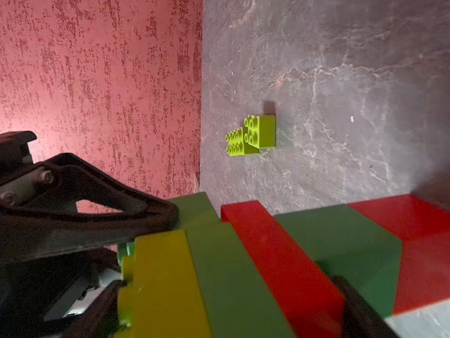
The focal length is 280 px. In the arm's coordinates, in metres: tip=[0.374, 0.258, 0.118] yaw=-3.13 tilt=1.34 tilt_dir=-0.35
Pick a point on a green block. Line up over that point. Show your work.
Green block: pixel (260, 282)
Going straight down, the gripper lands at: (449, 260)
Error right in the image ≈ 0.016 m (as if seen from straight overhead; perspective puts the point's pixel left of the landing spot)
Error up in the image ≈ 0.015 m (as if seen from straight overhead; perspective puts the point's pixel below the landing spot)
Image right, in the arm's axes = (cos(yaw), sin(yaw)) = (cos(-3.13), sin(-3.13)) = (-1.000, -0.012)
Image up, in the arm's axes = (-sin(yaw), cos(yaw)) = (0.012, -1.000)
Move = error right × image right + error up × image up = 0.016 × (-1.000, -0.012) + 0.015 × (0.012, -1.000) = (-0.016, -0.015) m
Target = tip + move = (0.374, 0.258) + (-0.016, -0.015) = (0.358, 0.243) m
Length of the move = √((-0.016)² + (-0.015)²) = 0.022 m
Lined up before the move (within 0.02 m)? 0.022 ≥ 0.02, so no
